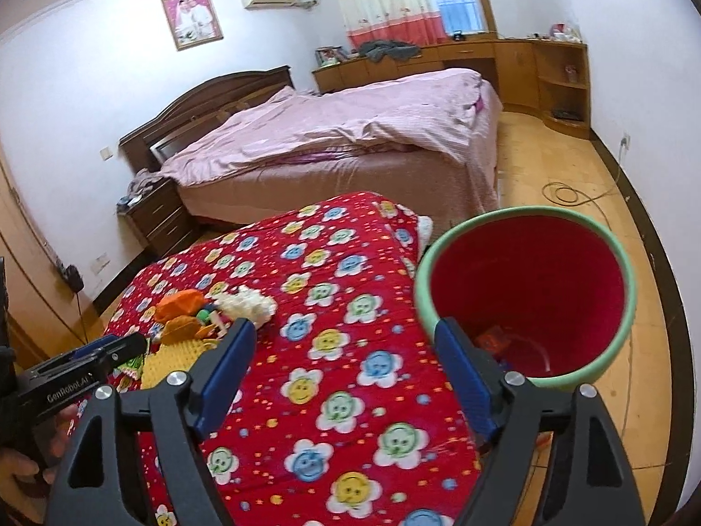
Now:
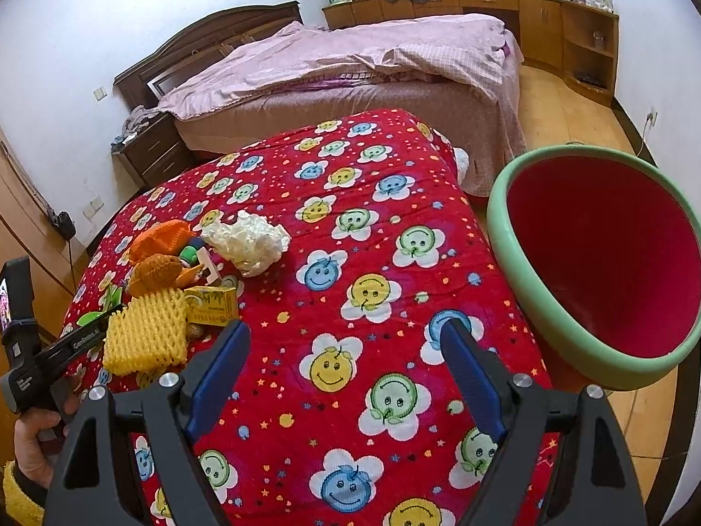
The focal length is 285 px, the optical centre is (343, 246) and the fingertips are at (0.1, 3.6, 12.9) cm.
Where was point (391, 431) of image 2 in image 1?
[337, 427]
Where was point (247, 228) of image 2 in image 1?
[247, 299]
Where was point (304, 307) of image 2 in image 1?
[286, 351]
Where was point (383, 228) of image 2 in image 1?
[341, 296]
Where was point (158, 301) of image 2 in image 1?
[184, 347]
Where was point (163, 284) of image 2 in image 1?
[188, 336]
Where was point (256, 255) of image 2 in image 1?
[252, 318]
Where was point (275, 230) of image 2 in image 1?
[266, 299]
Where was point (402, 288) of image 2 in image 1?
[350, 337]
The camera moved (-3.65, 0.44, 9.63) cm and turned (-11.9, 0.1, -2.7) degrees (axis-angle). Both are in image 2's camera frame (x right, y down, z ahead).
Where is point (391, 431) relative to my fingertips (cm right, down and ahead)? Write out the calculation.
Same point in image 1: (337, 427)
Lens distortion: too large to triangulate
Estimated depth ≈ 12.6 cm
Right of the camera ≈ 2.5 cm
Down from the camera ≈ 9.8 cm
Offset = (right, down, depth) - fingertips = (2.5, 9.8, 12.6) - (0.1, 3.6, 12.9) = (2.4, 6.2, -0.3) cm
Between the fingers? no
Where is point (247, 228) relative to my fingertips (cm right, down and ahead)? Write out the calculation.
Same point in image 1: (247, 299)
Lens distortion: small
Without the rotation = (247, 299) rotated by (11.9, -0.1, 2.7) degrees = (247, 235)
Disparity in y = 235 - 228 = 7 px, too small to triangulate
Estimated depth ≈ 20.8 cm
Right of the camera ≈ -7.3 cm
Down from the camera ≈ -1.4 cm
Offset = (right, down, depth) - fingertips = (-7.3, -1.4, 20.8) - (0.1, 3.6, 12.9) = (-7.4, -5.0, 7.9) cm
Between the fingers? no
